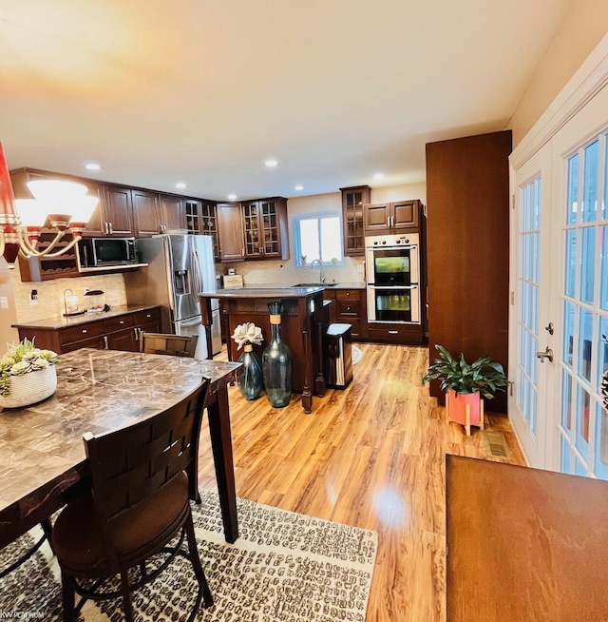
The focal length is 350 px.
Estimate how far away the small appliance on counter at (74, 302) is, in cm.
403.5
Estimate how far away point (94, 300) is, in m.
4.297
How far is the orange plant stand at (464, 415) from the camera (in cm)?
278.7
